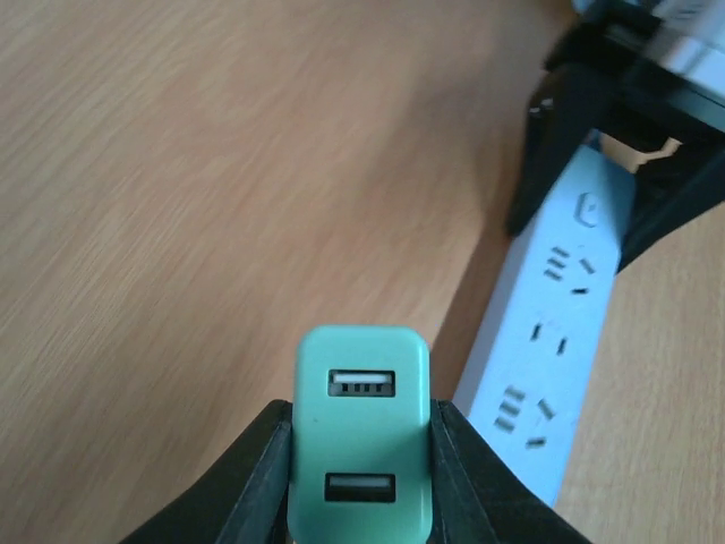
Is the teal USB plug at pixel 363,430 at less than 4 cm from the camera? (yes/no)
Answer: No
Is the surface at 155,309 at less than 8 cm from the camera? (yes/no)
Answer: No
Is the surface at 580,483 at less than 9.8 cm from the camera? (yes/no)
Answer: No
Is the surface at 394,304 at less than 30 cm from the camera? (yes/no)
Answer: Yes
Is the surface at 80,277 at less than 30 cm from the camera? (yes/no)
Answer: Yes
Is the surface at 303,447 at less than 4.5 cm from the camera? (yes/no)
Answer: No
